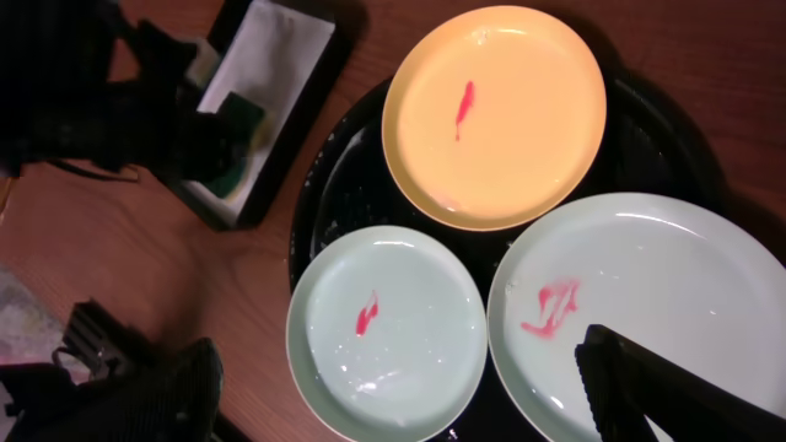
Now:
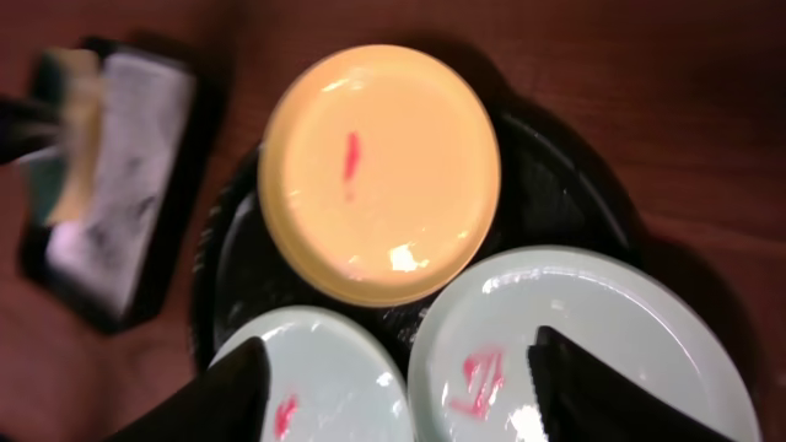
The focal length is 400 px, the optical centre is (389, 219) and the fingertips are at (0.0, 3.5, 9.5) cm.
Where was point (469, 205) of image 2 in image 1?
[568, 154]
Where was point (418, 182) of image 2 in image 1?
[523, 130]
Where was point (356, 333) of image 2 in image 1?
[442, 254]
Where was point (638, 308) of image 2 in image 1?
[721, 254]
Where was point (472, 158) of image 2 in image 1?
[579, 114]
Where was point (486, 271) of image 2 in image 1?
[575, 212]
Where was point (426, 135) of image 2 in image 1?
[539, 90]
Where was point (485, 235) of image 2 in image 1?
[581, 178]
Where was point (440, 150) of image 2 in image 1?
[549, 104]
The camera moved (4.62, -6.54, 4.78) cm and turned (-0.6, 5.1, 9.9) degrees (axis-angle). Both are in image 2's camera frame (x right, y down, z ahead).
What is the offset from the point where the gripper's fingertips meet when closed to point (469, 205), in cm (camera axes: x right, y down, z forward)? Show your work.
In image 1: (568, 154)
Lens distortion: small
With the camera's turn undone = (568, 154) rotated by (0.6, -5.1, -9.9) degrees = (514, 126)
Shift in y = 126 − 205 = -79 px
Pixels from centre = 126 − 219 = -93 px
Depth = (focal length × move down − pixels from centre × move ahead) ÷ shift = (400 × (-6.54) − (-93) × 4.78) ÷ (-79) = (-2616 − (-444.54)) ÷ (-79) = -2171.46 ÷ (-79) = 27.5 cm
Right of the camera = (x − centre x) × depth ÷ focal length = (469 − 389) × 27.5 ÷ 400 = 5.5 cm
Down from the camera = (y − centre y) × depth ÷ focal length = (205 − 219) × 27.5 ÷ 400 = -1.0 cm
From the fingertips = (right, down, depth) − fingertips = (5.5, -1.0, 27.5) − (0.0, 3.5, 9.5) = (5.5, -4.5, 18.0) cm
Would closing now pinch that exact spot? no
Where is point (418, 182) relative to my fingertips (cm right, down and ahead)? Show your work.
In image 1: (523, 130)
Lens distortion: small
With the camera's turn undone = (523, 130) rotated by (0.6, -5.1, -9.9) degrees = (468, 109)
Shift in y = 109 − 182 = -73 px
Pixels from centre = 109 − 219 = -110 px
Depth = (focal length × move down − pixels from centre × move ahead) ÷ shift = (400 × (-6.54) − (-110) × 4.78) ÷ (-73) = (-2616 − (-525.8)) ÷ (-73) = -2090.2 ÷ (-73) = 28.6 cm
Right of the camera = (x − centre x) × depth ÷ focal length = (418 − 389) × 28.6 ÷ 400 = 2.1 cm
Down from the camera = (y − centre y) × depth ÷ focal length = (182 − 219) × 28.6 ÷ 400 = -2.6 cm
From the fingertips = (right, down, depth) − fingertips = (2.1, -2.6, 28.6) − (0.0, 3.5, 9.5) = (2.1, -6.1, 19.1) cm
Would closing now pinch that exact spot? no
